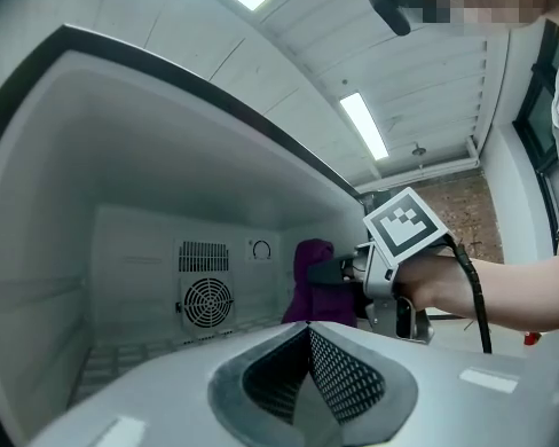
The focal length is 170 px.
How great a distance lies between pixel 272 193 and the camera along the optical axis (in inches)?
8.35

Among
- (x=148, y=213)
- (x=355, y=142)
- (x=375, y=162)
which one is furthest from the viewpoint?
(x=375, y=162)

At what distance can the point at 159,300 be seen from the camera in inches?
8.55

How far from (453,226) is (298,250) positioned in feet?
10.600

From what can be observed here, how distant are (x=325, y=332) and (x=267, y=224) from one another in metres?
0.265

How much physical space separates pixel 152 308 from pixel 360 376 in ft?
0.891

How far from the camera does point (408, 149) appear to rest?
214.6 centimetres

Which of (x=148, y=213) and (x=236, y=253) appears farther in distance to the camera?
(x=236, y=253)

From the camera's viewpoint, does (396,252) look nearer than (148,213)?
Yes

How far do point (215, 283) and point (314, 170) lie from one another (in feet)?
0.779

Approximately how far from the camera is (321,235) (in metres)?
0.318

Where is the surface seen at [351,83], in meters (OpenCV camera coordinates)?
(0.645, -1.408, 1.374)

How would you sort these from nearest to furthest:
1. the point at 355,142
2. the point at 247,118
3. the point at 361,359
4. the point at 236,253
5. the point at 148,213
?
1. the point at 361,359
2. the point at 247,118
3. the point at 148,213
4. the point at 236,253
5. the point at 355,142

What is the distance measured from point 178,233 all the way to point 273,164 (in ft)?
0.649

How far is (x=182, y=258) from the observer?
257mm

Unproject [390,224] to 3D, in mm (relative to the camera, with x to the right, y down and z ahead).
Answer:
(111, -1, 153)

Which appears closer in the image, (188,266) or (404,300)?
(404,300)

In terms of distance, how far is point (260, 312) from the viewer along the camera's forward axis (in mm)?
318

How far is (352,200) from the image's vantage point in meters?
0.250

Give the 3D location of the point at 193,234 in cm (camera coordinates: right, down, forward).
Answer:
(-14.2, 1.6, 27.5)

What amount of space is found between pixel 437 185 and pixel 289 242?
331.2cm

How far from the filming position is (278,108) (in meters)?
1.770

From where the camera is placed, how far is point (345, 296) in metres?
0.198
